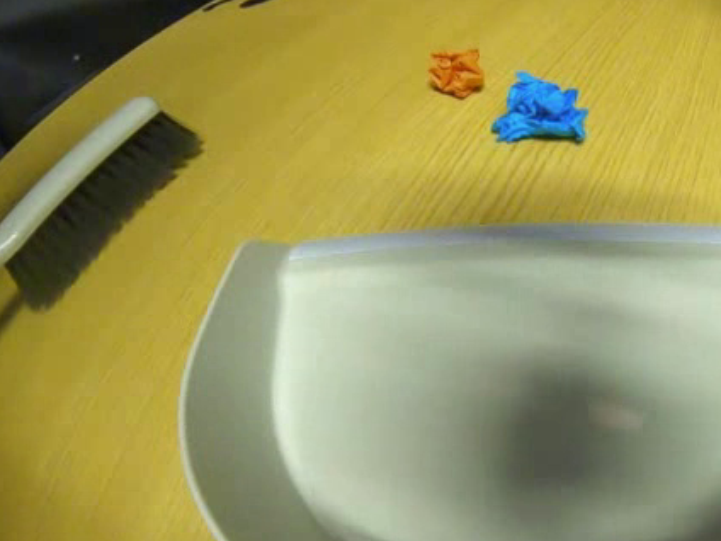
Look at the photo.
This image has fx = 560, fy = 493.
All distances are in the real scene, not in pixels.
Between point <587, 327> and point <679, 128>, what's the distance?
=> 0.151 m
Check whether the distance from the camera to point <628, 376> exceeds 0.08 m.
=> Yes
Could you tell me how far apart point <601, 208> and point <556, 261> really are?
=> 0.053 m
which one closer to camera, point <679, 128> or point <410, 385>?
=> Point <410, 385>
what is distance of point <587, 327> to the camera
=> 0.162 m
